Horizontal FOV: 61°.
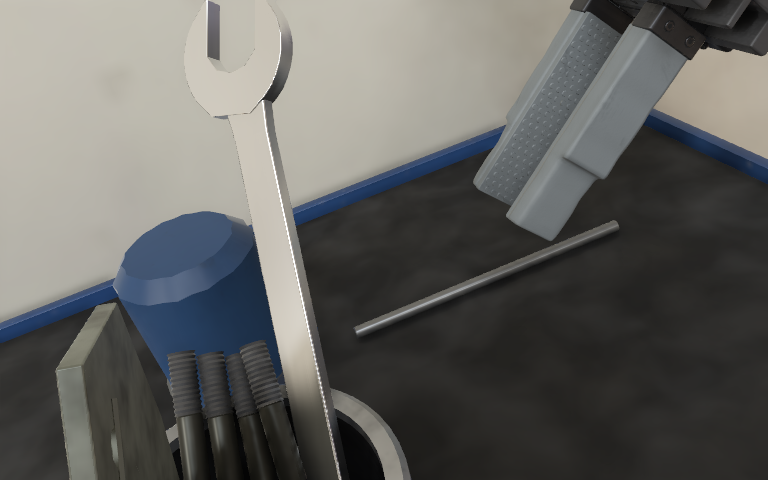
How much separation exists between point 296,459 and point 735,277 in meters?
0.248

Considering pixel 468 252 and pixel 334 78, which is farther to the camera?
pixel 334 78

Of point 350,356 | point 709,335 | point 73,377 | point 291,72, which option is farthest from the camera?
point 291,72

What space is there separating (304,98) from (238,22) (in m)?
0.066

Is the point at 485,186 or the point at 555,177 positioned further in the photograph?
the point at 485,186

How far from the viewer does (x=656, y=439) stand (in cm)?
27.3

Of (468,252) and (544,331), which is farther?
(468,252)

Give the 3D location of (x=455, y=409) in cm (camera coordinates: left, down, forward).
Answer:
(-3.4, 8.0, 30.9)

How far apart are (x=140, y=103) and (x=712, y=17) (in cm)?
32.1

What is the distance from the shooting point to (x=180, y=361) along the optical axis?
0.230 meters

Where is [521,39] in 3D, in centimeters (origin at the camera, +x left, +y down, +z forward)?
(-10.2, -14.9, 48.5)

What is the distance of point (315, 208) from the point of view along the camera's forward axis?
47.9 centimetres

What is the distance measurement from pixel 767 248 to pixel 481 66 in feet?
0.758

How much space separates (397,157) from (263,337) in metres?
0.210

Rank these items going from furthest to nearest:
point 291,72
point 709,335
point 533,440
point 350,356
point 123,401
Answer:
point 291,72
point 350,356
point 709,335
point 533,440
point 123,401

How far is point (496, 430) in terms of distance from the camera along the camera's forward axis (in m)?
0.295

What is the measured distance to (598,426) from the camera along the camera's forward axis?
0.933ft

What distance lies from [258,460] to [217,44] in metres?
0.154

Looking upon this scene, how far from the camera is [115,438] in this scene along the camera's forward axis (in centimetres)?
14.1

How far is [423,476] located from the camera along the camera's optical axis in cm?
28.4

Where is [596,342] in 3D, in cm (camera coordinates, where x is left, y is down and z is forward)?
(-10.5, 5.1, 32.4)

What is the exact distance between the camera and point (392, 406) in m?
0.319

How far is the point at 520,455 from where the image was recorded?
281mm
